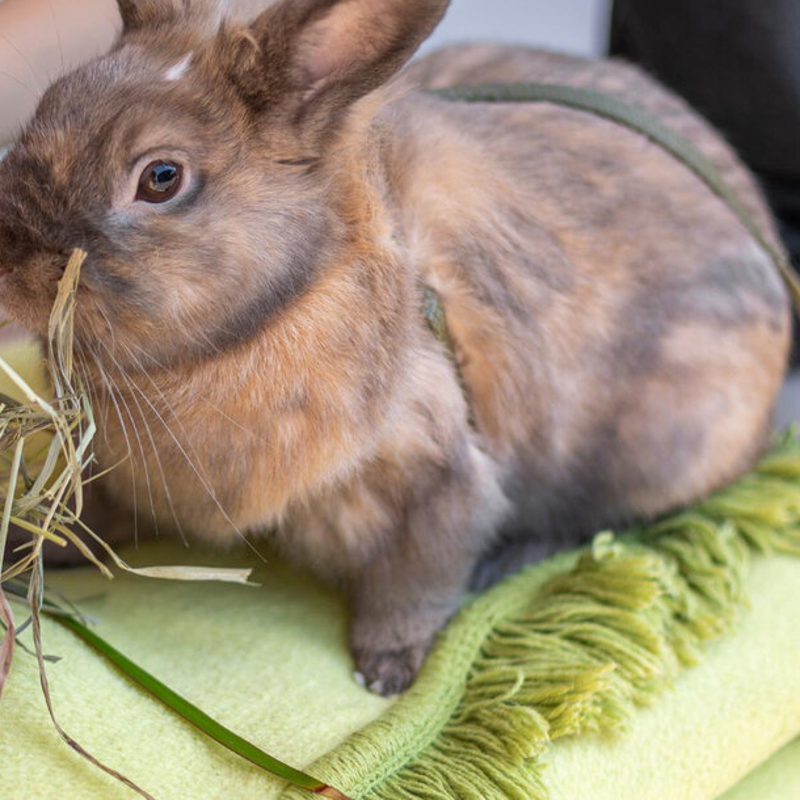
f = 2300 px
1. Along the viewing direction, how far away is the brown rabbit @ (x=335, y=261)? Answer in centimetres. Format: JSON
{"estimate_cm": 71.4}
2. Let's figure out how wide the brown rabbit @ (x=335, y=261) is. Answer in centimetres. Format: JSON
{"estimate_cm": 17.9}
